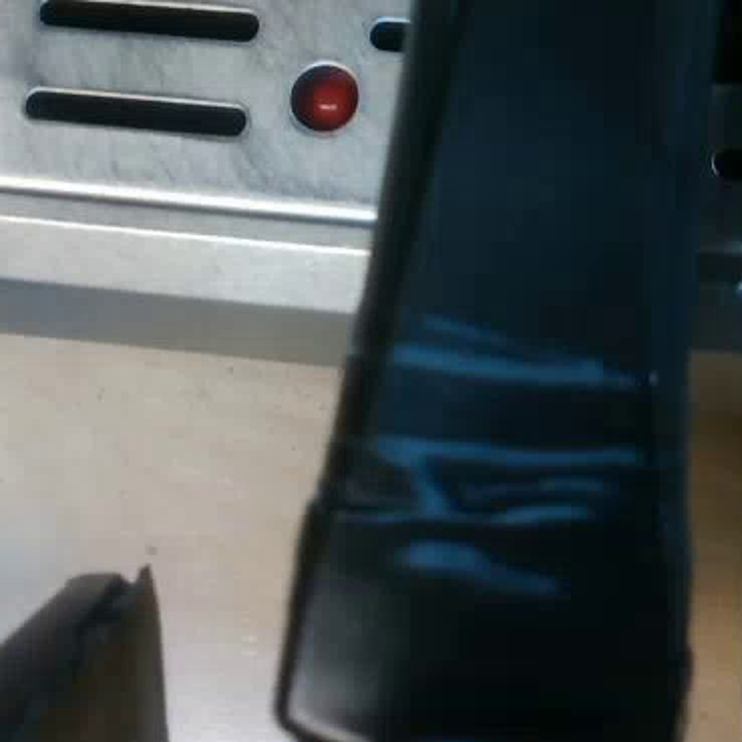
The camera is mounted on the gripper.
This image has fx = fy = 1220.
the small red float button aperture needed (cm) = 1.1
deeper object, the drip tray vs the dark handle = drip tray
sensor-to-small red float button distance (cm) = 19.6
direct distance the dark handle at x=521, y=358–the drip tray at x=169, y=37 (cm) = 14.0
